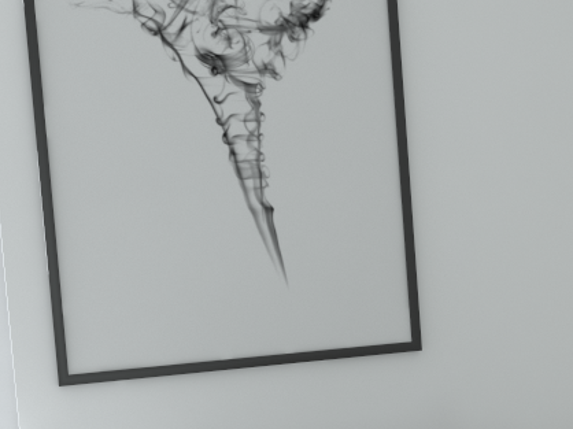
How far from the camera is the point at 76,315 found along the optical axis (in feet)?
7.54

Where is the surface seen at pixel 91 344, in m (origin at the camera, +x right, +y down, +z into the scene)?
(-0.37, 0.25, 2.30)

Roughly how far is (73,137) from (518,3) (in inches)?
37.5

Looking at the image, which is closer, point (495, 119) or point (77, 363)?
point (77, 363)

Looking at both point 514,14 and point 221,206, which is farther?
point 514,14

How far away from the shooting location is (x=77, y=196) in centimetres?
231

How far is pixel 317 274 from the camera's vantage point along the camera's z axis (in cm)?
241

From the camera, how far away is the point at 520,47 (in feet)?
8.33

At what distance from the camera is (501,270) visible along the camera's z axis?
2507 millimetres

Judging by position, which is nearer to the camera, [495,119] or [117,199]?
[117,199]

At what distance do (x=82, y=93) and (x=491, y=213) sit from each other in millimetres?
850

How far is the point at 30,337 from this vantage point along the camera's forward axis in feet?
7.51

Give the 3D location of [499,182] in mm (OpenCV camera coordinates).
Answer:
(442, -65, 2516)

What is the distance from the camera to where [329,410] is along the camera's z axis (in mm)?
2408

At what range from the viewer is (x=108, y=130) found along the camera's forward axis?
2.33 meters

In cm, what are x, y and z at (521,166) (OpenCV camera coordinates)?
(49, -10, 253)

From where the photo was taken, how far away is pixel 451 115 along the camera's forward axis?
8.20 feet

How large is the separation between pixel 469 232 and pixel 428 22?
431 millimetres

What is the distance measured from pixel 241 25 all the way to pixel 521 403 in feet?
3.14

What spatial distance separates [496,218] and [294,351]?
0.51 metres

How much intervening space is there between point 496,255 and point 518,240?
0.06m
